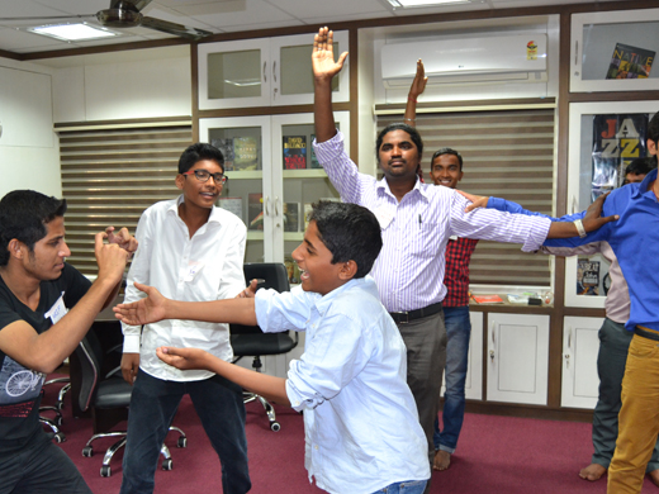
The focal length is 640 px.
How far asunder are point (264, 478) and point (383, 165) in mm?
1808

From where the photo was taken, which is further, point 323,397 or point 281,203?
point 281,203

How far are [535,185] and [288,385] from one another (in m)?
3.48

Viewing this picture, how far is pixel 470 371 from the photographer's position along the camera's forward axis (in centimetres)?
434

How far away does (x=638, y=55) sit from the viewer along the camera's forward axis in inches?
159

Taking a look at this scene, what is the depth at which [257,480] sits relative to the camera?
3.34 m

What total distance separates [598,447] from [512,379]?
36.0 inches

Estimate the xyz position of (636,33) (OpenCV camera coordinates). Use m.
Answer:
(1.89, -1.31, 4.02)

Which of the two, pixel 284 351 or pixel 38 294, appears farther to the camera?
pixel 284 351

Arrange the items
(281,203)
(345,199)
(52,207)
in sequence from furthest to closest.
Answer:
(281,203) > (345,199) > (52,207)

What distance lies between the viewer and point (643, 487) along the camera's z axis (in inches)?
127

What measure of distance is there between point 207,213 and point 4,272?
0.89 m

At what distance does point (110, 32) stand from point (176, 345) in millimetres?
3116

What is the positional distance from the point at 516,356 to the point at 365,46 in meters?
2.38

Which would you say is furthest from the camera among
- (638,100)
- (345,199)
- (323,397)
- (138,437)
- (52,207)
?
(638,100)

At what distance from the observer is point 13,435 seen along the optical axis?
6.03 feet

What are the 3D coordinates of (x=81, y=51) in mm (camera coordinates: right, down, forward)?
(-1969, -1554, 5148)

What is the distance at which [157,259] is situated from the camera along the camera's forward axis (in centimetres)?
253

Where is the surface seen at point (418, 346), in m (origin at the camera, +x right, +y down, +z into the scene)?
(0.36, 0.40, 2.58)

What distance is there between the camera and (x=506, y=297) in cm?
453

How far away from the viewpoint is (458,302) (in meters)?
3.47

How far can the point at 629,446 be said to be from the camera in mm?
2400

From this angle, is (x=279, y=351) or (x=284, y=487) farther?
(x=279, y=351)
